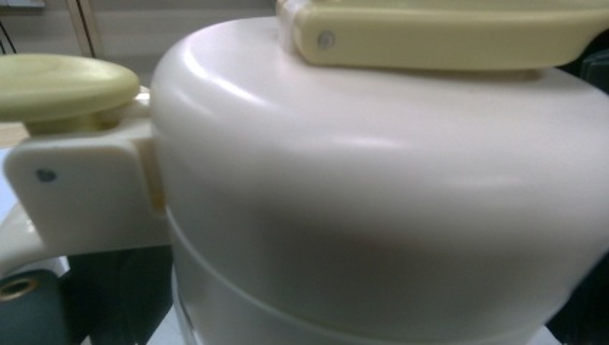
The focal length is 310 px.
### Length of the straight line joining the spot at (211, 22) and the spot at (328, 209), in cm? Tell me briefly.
Taking depth into account, the spot at (211, 22) and the spot at (328, 209) are 146.3 cm apart.

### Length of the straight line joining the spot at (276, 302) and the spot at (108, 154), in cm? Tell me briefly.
Taking depth into account, the spot at (276, 302) and the spot at (108, 154) are 3.1 cm apart.

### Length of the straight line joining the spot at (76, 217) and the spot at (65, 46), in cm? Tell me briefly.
Taking depth into account, the spot at (76, 217) and the spot at (65, 46) are 134.8 cm apart.

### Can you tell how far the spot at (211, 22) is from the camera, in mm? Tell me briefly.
In camera coordinates, the spot at (211, 22) has a depth of 1297 mm.

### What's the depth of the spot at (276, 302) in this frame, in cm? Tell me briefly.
The estimated depth of the spot at (276, 302) from the camera is 4.7 cm.

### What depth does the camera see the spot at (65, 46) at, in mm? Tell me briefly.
Relative to the camera, the spot at (65, 46) sits at a depth of 1053 mm.

